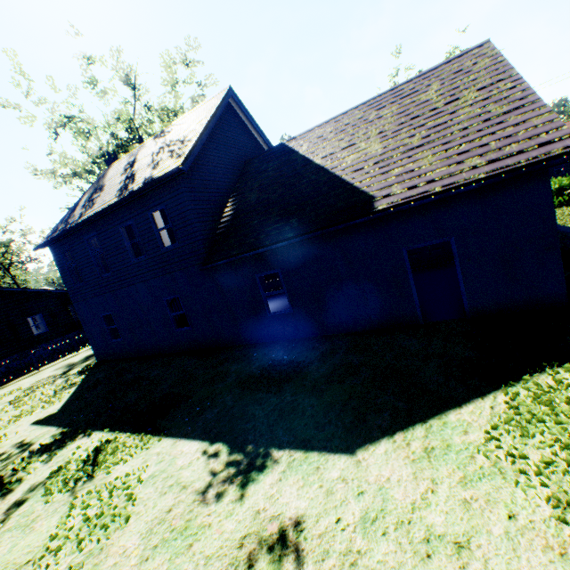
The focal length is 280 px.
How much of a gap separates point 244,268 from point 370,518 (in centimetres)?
807

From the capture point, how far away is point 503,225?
6.80 meters

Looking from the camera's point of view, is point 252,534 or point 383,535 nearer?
point 383,535

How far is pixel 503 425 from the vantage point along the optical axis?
4.08 metres

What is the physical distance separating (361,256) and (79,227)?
12.9 meters

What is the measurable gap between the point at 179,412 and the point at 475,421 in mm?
6492

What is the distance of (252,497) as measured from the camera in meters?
4.16

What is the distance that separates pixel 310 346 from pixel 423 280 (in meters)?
6.64

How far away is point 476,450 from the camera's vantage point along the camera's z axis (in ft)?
12.6

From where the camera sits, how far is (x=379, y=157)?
897 centimetres

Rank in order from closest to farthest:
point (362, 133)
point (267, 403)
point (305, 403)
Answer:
point (305, 403), point (267, 403), point (362, 133)

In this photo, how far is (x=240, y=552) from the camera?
11.3ft

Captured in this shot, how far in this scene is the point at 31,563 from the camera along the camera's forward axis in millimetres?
4199

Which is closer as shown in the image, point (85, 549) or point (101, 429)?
point (85, 549)

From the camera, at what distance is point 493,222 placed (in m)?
6.86

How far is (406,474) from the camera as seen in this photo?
12.5 feet

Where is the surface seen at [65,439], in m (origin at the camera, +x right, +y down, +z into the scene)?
(-6.01, 4.23, 7.80)

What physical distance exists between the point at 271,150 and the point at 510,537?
47.4 ft

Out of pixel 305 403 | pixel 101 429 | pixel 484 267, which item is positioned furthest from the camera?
pixel 101 429

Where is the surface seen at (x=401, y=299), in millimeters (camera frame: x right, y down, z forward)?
(3364, 425, 8250)

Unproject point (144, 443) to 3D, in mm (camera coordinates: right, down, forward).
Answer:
(-3118, 3514, 6336)

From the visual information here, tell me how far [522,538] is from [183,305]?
1157 cm

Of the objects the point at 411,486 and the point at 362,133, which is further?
the point at 362,133
